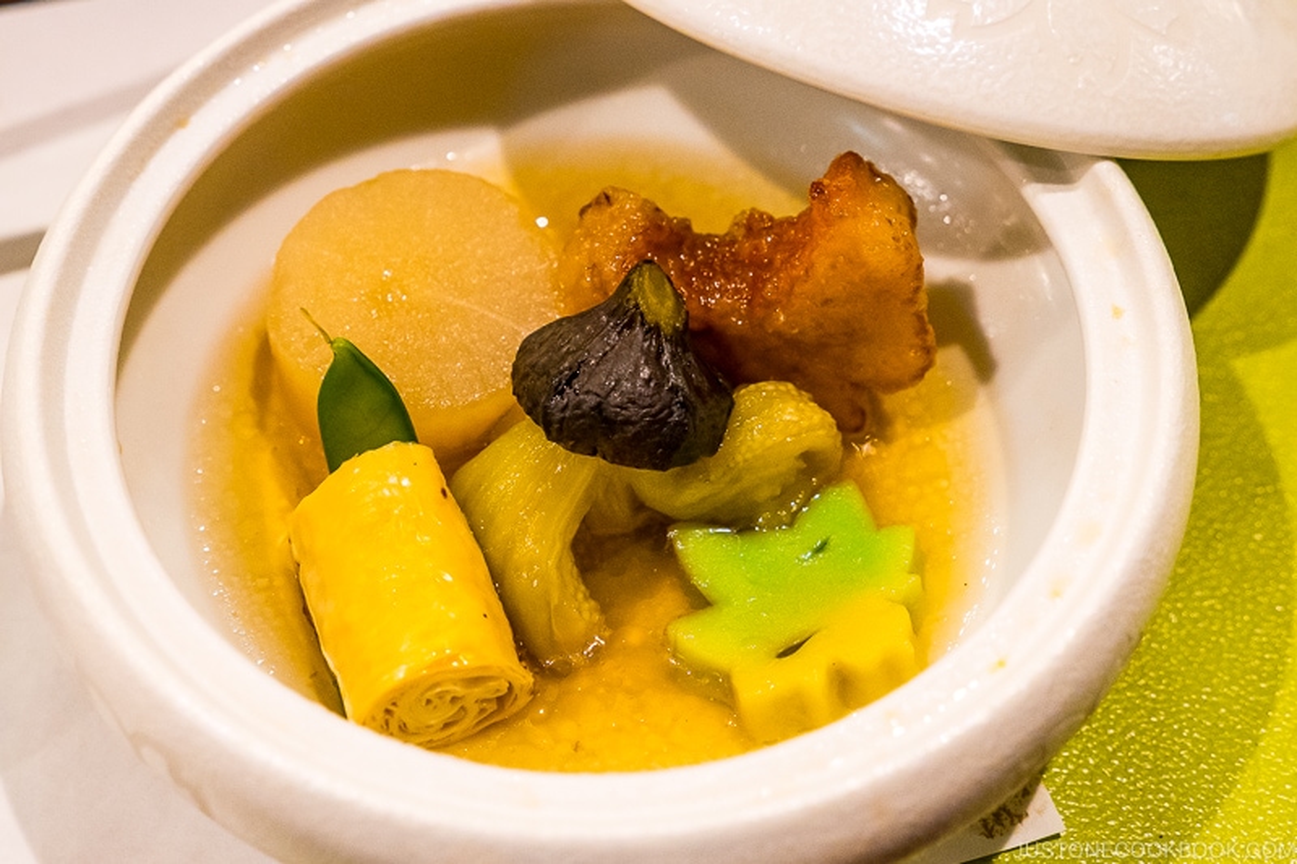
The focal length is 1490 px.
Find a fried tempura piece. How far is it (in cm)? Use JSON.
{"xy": [780, 286], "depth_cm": 22.1}
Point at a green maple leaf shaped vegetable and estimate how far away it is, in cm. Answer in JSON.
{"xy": [785, 581], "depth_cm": 21.4}
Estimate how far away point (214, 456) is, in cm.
23.0
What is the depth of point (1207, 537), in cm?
23.6
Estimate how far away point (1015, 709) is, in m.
0.172
